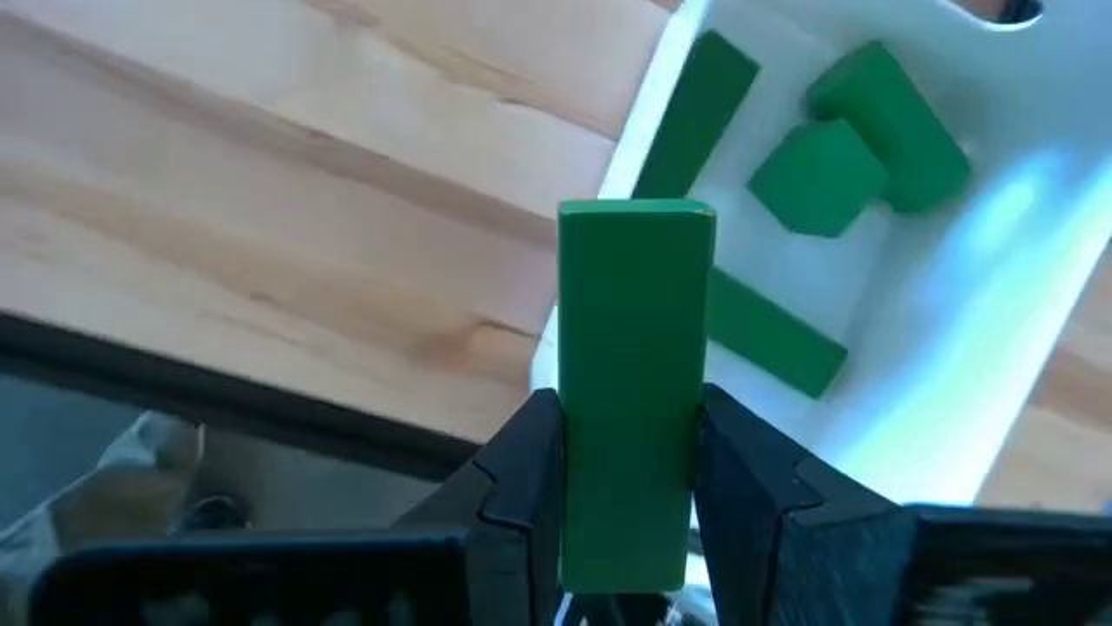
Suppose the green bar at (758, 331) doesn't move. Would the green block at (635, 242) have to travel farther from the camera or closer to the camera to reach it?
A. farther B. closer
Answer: A
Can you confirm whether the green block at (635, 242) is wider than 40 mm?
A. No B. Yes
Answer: A
